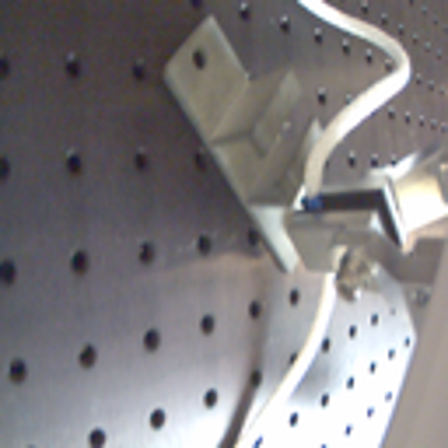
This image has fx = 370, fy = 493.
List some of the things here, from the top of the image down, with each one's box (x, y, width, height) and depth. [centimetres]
- perforated metal panel: [0, 0, 448, 448], 12.8 cm
- metal bracket: [164, 18, 284, 269], 12.2 cm

